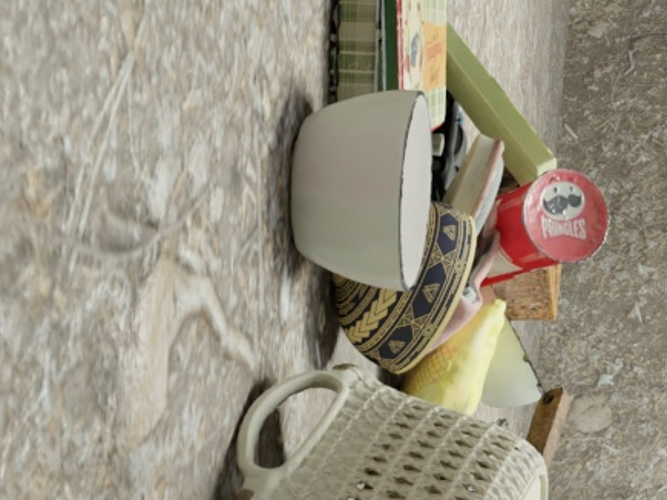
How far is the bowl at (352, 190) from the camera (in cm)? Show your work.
Edge pixels: (373, 92), (373, 287)
Physical size ≈ 11.2 cm
Apparent size = 287 - 92 = 195 px
Focal length ≈ 1410 px
Distance from the camera = focal length × physical size / apparent size = 1410 × 11.2 / 195 = 81.0 cm
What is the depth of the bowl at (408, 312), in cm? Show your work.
Edge pixels: (339, 328), (476, 227)
Physical size ≈ 10.8 cm
Apparent size = √((476 - 339)² + (328 - 227)²) = 170 px
Distance from the camera = focal length × physical size / apparent size = 1410 × 10.8 / 170 = 89.6 cm
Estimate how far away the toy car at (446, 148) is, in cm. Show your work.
Edge pixels: (447, 93), (442, 200)
Physical size ≈ 9.8 cm
Apparent size = √((447 - 442)² + (200 - 93)²) = 107 px
Distance from the camera = focal length × physical size / apparent size = 1410 × 9.8 / 107 = 129.1 cm
